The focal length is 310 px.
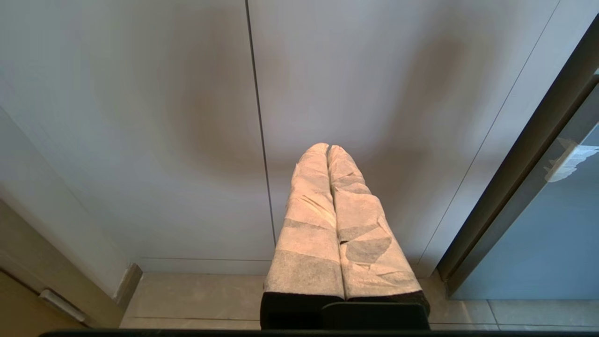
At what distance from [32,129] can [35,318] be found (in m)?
0.42

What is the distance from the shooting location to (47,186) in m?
0.68

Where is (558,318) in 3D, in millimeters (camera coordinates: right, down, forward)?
(840, 474, 968)

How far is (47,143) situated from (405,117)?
0.73 metres

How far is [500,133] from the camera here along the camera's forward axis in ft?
2.04

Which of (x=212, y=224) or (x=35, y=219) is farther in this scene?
(x=212, y=224)

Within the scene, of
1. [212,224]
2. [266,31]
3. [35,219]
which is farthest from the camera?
[212,224]

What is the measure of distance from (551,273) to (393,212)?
51.7 centimetres

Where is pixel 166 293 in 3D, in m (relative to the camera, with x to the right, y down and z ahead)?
(-0.434, 0.417, 1.040)

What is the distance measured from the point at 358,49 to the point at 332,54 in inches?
1.66

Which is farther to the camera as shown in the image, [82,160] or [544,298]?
[544,298]

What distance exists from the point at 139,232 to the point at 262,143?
50.8 cm

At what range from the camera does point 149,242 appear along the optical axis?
93.6 centimetres

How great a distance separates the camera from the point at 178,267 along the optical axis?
1.05 metres

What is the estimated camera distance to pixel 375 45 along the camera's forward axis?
1.627 ft

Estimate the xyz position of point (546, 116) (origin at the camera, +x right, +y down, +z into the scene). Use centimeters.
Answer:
(49.3, -10.4, 59.5)

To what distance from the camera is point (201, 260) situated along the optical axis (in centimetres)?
102.1

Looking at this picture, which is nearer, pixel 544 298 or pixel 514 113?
pixel 514 113

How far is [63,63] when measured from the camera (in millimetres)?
519

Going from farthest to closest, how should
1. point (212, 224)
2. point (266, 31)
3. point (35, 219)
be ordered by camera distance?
1. point (212, 224)
2. point (35, 219)
3. point (266, 31)

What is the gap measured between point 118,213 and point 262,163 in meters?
0.44

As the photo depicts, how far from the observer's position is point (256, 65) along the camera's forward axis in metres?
0.53

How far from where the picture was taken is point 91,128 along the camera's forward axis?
0.62 metres
